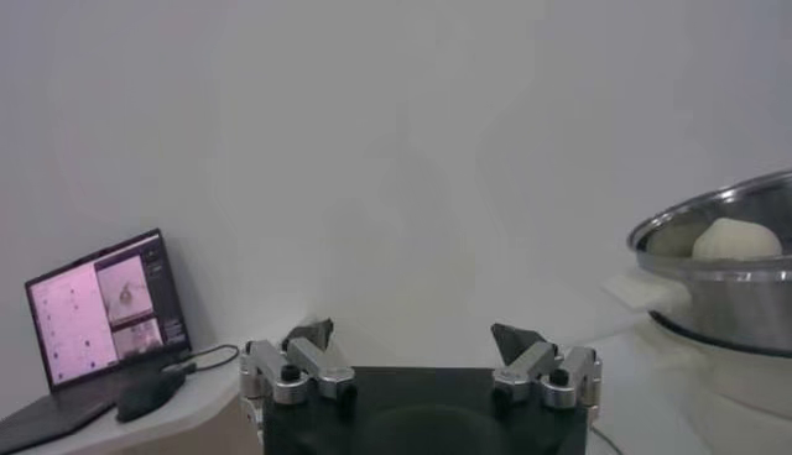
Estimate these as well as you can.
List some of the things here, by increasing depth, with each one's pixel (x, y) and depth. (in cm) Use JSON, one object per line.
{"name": "metal steamer pot", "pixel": [739, 306], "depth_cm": 29.6}
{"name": "white steamed bun", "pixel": [725, 238], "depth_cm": 43.1}
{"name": "black computer mouse", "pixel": [150, 393], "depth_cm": 52.1}
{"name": "black laptop", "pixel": [108, 319], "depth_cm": 82.8}

